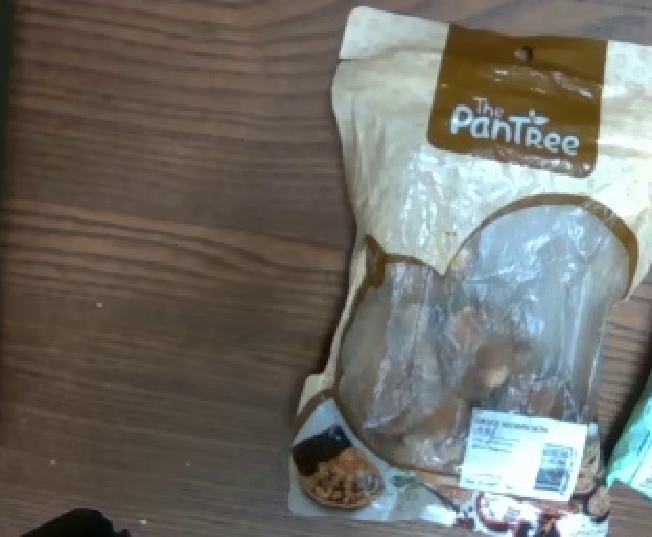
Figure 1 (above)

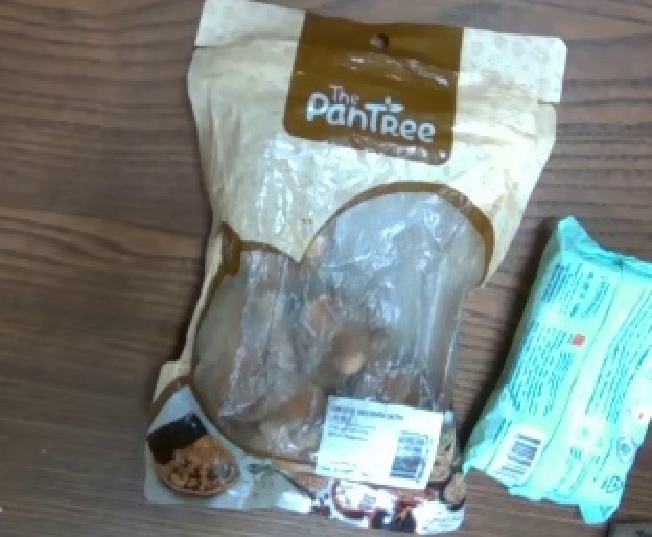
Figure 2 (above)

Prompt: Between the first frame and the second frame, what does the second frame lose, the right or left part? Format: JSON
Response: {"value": "left"}

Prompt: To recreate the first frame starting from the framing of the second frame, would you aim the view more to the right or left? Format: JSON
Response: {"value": "left"}

